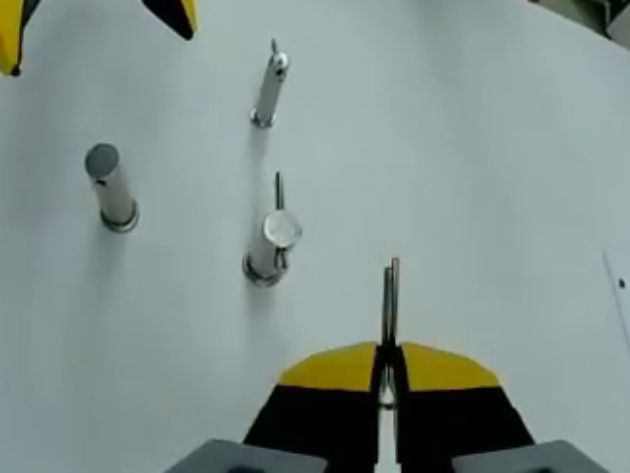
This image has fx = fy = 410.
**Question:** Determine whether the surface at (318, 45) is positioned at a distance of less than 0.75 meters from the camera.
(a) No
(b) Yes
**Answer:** b

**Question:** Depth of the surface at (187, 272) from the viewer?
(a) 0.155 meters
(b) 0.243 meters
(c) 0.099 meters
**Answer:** b

